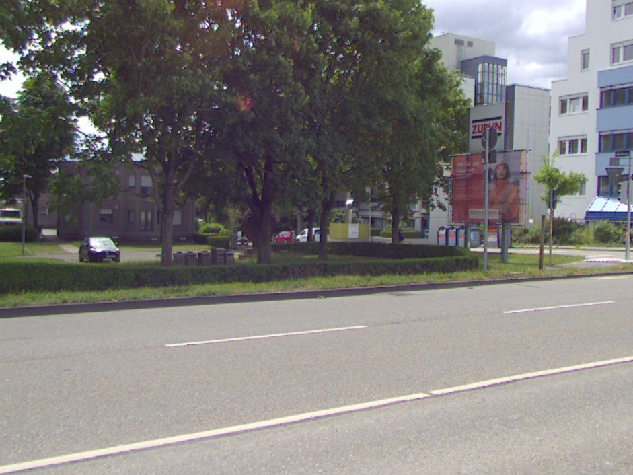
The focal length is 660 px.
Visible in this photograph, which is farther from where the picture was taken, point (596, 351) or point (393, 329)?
point (393, 329)

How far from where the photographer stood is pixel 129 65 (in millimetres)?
18447

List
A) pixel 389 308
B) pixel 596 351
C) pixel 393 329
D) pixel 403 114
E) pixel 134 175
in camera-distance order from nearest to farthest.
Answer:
pixel 596 351
pixel 393 329
pixel 389 308
pixel 403 114
pixel 134 175

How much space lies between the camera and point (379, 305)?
11216 mm

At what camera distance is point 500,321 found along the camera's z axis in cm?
974

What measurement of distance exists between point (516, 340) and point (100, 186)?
11.7m

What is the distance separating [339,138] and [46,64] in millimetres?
9841

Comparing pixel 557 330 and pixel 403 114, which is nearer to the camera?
pixel 557 330

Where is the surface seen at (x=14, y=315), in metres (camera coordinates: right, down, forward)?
(-4.50, 1.11, 9.57)

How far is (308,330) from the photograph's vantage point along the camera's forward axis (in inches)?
348

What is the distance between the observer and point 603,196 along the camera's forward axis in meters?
58.4

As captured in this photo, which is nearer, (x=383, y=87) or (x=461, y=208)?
(x=383, y=87)

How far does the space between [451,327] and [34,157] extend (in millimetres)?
50646

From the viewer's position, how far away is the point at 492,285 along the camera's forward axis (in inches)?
581

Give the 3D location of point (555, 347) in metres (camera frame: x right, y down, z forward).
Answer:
(2.71, 1.20, 7.88)

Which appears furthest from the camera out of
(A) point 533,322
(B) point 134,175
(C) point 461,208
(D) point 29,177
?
(D) point 29,177

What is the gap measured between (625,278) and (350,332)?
11017 millimetres

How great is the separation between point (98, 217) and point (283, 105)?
123ft

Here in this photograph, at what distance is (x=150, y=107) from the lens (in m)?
17.2

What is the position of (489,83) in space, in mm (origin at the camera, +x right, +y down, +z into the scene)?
(20223, -17455, 79647)

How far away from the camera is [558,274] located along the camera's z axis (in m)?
17.8

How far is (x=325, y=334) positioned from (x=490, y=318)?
2926 millimetres

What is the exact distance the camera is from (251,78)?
17144 millimetres
